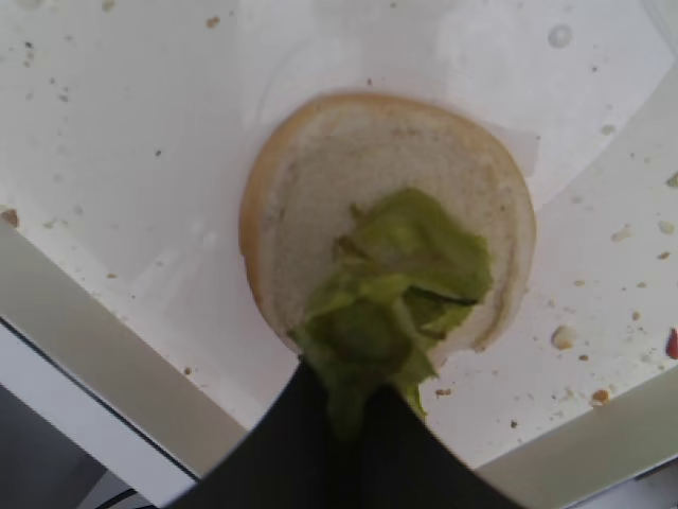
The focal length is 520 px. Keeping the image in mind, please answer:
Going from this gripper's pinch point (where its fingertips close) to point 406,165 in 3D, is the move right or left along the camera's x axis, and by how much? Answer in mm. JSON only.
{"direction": "right", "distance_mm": 18}

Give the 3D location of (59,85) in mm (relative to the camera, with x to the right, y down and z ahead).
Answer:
(-86, -47, 159)

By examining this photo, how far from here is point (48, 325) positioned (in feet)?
0.58

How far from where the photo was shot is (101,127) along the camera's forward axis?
163 millimetres

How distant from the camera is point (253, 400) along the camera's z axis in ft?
0.67

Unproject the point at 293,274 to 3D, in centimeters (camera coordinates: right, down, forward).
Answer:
(-1.5, 1.1, 16.3)

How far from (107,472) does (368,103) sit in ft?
1.24

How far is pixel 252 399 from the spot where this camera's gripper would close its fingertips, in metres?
0.10

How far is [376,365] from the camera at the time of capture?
9.9cm

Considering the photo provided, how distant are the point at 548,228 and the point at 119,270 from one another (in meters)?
0.15

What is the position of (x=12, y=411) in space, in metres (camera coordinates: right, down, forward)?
(-0.249, 0.131, 0.393)

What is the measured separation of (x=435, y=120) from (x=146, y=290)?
0.386 ft

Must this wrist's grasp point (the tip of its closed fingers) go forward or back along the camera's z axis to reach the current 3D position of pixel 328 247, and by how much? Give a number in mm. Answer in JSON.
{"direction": "forward", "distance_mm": 39}

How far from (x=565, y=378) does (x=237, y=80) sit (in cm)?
15.0

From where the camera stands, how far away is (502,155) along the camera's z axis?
0.15 metres

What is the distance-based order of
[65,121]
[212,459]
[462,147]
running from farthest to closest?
1. [212,459]
2. [65,121]
3. [462,147]

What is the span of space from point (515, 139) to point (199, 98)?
0.10m

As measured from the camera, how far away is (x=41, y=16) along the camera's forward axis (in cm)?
15.2

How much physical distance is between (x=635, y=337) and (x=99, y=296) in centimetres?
18.9

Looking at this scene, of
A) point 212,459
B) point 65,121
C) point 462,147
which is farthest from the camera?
point 212,459

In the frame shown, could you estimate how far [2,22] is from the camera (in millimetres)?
154

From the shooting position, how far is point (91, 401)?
0.711ft

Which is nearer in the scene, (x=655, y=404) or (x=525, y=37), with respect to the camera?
(x=525, y=37)

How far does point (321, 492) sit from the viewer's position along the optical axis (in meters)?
0.07

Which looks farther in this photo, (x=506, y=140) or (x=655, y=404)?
(x=655, y=404)

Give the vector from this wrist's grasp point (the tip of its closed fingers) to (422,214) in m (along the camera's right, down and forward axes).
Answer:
(0.023, -0.040, 0.028)
